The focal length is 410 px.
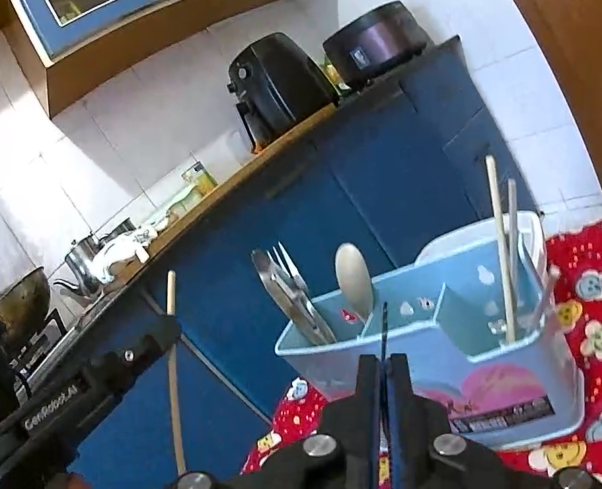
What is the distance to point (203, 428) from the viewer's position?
0.670 meters

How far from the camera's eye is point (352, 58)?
119.6 centimetres

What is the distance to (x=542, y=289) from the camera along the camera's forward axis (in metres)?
0.211

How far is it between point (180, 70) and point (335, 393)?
1273 mm

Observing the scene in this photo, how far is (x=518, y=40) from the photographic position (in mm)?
1071

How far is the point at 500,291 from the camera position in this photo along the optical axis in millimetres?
243

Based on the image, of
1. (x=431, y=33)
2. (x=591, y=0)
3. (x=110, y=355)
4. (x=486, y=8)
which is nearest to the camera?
(x=110, y=355)

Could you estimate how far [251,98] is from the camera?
109.6cm

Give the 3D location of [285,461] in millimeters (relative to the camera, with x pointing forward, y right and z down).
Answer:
(74, -5, 43)

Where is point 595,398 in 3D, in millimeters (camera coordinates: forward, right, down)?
(220, 209, 112)

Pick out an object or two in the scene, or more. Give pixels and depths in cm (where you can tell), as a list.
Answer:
- light-blue caddy (444,353): 21.4 cm
- spoon (355,274): 29.2 cm
- thin dark utensil (384,327)

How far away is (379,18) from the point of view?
109.6 cm

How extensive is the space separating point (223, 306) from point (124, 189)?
24.84 inches

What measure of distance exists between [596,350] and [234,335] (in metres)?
0.602

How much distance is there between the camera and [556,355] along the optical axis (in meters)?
0.200

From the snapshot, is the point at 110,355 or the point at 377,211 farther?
the point at 377,211

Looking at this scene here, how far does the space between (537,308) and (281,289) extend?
20.1cm

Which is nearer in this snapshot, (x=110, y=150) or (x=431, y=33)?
(x=110, y=150)
